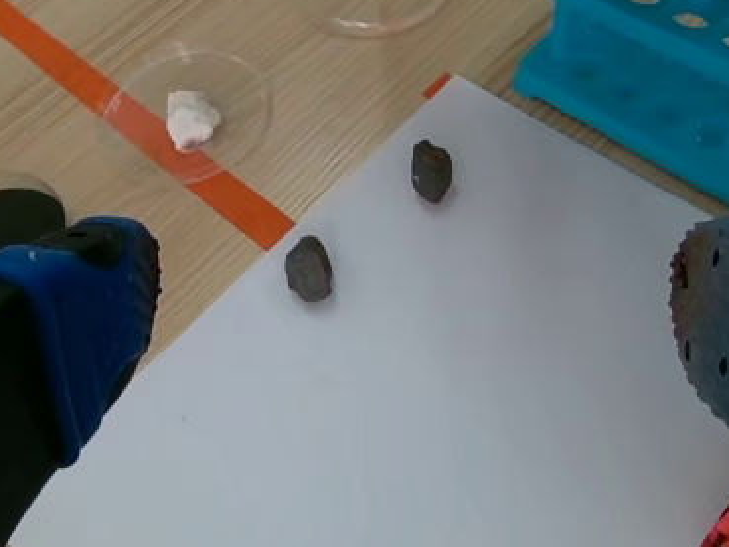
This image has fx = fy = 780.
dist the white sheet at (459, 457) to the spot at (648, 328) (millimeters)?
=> 96 mm
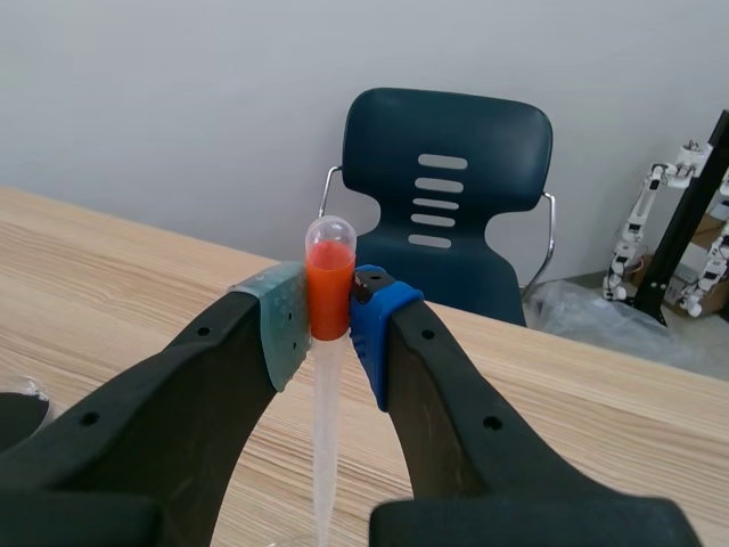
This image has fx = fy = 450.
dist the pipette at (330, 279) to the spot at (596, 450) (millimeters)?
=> 311 mm
